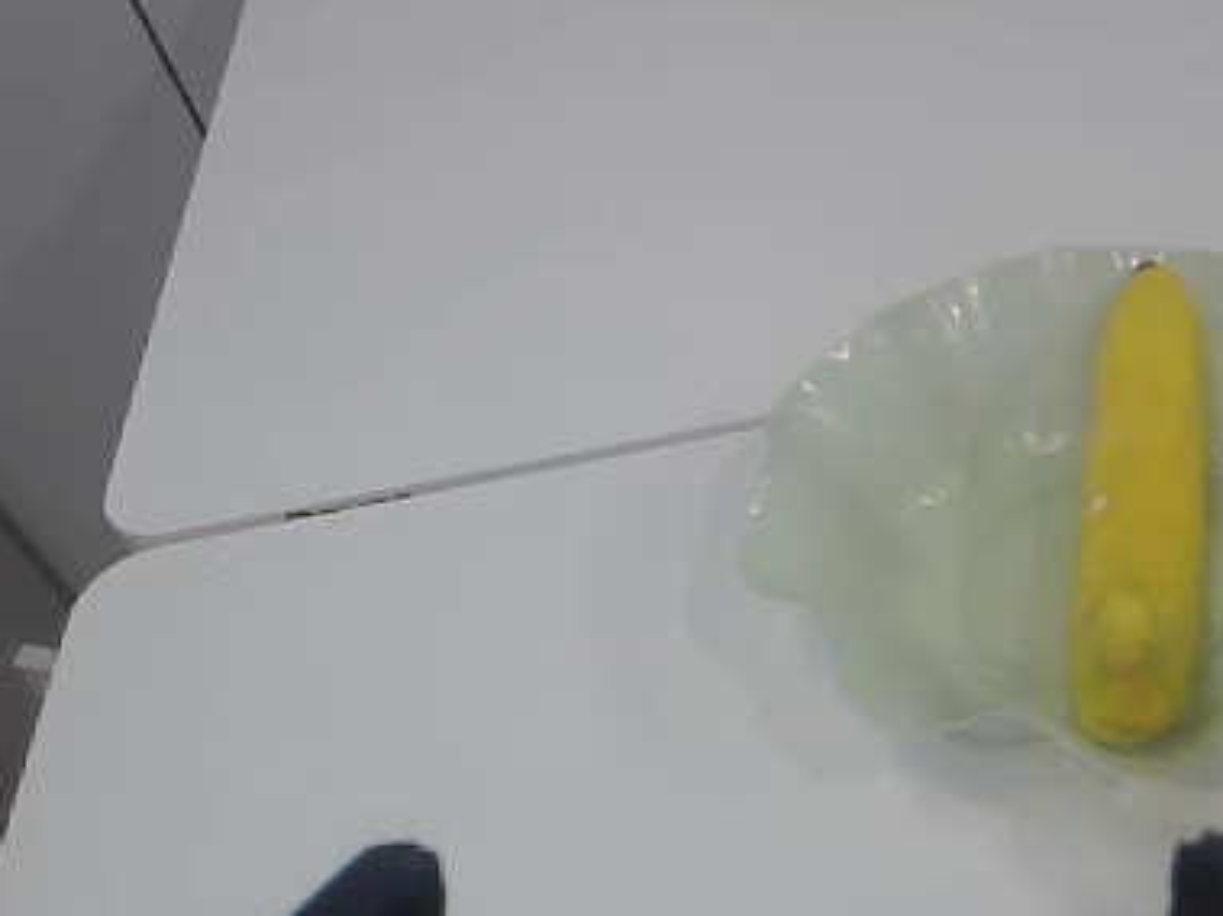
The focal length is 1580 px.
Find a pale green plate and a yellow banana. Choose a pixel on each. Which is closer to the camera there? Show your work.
Pale green plate: pixel (918, 507), depth ≈ 53.8 cm
Yellow banana: pixel (1134, 649), depth ≈ 39.3 cm
Comparison: 39.3 < 53.8
Answer: yellow banana
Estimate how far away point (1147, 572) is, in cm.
46.0
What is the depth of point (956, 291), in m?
0.545
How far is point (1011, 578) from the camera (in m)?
0.522
